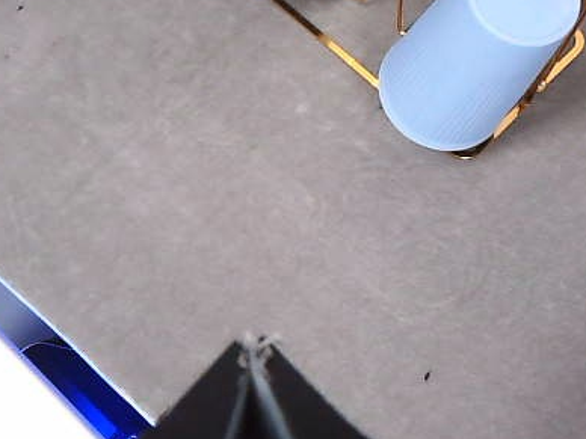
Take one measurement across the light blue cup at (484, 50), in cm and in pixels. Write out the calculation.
Real size ≈ 6.5 cm
Edge pixels: (433, 2), (526, 88)
Size in pixels = sqrt((526 - 433)^2 + (88 - 2)^2) = 127 px
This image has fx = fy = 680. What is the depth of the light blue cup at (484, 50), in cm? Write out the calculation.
Depth = focal length * real size / size in pixels = 680 * 6.5 / 127 = 34.8 cm
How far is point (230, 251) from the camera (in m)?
0.446
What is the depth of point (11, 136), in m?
0.479
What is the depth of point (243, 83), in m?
0.481
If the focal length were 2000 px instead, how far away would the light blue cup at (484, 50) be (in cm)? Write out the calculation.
Depth = focal length * real size / size in pixels = 2000 * 6.5 / 127 = 102.4 cm
